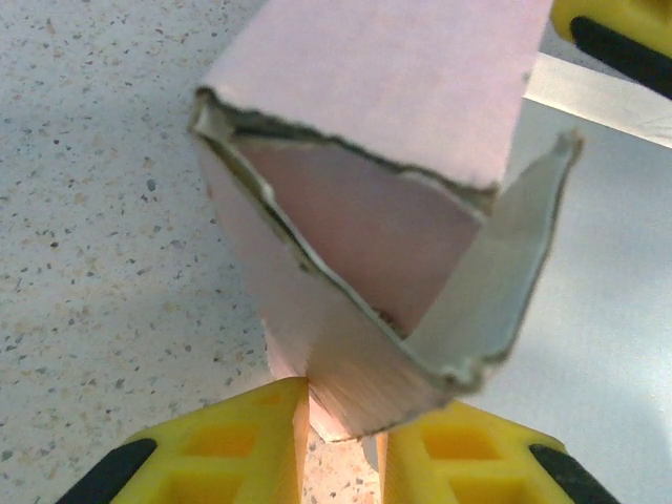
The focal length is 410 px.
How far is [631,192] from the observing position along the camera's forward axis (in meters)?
0.23

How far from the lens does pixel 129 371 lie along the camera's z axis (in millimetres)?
139

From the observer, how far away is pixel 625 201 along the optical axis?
22.9 centimetres

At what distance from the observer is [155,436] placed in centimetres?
6.5

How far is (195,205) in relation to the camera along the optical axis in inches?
6.61

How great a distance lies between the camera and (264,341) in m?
0.15

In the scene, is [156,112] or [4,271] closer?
[4,271]

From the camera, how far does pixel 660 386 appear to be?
0.615ft

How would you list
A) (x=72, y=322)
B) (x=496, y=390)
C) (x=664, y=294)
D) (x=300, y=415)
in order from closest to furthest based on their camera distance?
(x=300, y=415) → (x=72, y=322) → (x=496, y=390) → (x=664, y=294)

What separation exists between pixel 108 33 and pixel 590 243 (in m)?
0.26

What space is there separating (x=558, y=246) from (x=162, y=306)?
186 mm

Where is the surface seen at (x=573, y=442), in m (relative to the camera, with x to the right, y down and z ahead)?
(0.098, 0.079, 0.167)

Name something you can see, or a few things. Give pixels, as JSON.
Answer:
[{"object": "paper box", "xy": [357, 305]}]

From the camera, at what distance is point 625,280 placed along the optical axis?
207mm

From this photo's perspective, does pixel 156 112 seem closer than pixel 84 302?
No

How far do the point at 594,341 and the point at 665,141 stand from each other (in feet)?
0.49

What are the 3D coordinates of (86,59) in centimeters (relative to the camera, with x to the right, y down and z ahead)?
(-11.2, -8.7, 18.2)

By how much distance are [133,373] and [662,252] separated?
0.26 m
